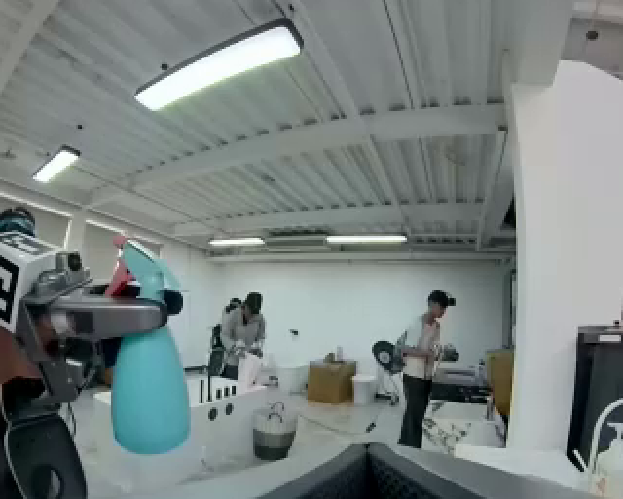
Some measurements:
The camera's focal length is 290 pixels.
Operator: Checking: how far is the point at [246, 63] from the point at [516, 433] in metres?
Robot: 2.23m.
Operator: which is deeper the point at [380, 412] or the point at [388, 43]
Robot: The point at [380, 412].
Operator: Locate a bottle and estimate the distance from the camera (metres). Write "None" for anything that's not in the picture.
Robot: [152, 375], 0.26m
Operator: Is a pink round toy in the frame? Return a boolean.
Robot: False
